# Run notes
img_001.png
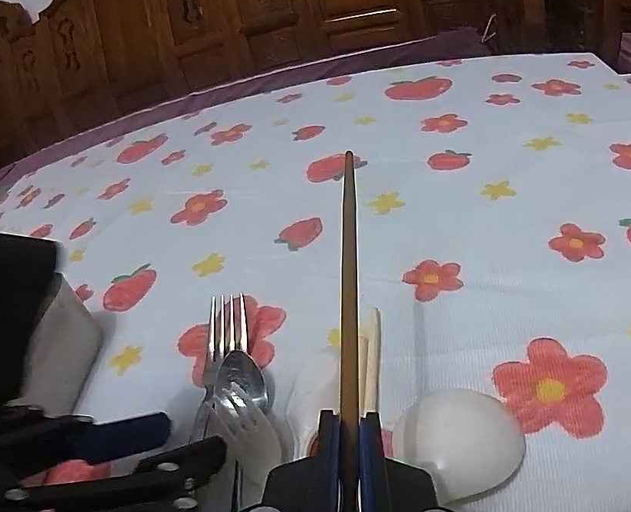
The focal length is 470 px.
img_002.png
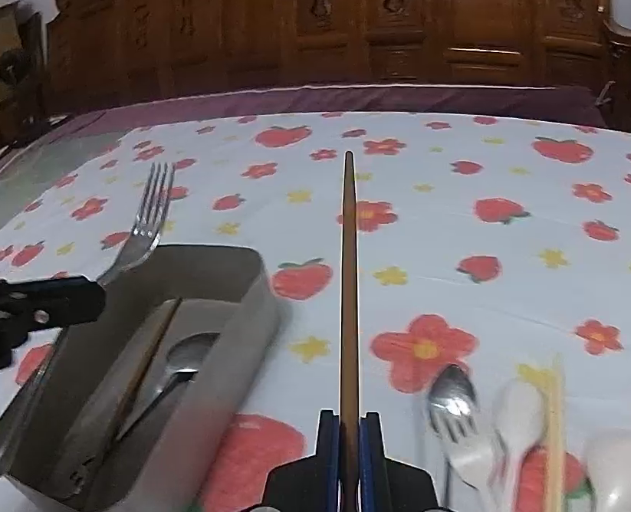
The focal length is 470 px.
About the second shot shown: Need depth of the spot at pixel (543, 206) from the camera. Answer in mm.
423 millimeters

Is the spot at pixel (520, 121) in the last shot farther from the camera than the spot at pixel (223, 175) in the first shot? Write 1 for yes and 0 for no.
1

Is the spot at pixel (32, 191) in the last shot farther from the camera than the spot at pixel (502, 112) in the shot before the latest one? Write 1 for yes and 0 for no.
1

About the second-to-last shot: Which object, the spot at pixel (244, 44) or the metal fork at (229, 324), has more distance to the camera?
the spot at pixel (244, 44)

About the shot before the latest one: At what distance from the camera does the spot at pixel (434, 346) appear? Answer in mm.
230 millimeters

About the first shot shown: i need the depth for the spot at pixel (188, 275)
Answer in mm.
341 millimeters

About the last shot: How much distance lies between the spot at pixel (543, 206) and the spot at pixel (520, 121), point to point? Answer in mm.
254 millimeters

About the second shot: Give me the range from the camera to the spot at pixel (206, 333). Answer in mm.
335 millimeters

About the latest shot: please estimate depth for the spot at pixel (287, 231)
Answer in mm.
447 millimeters

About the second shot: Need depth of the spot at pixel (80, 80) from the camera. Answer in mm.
1717 millimeters

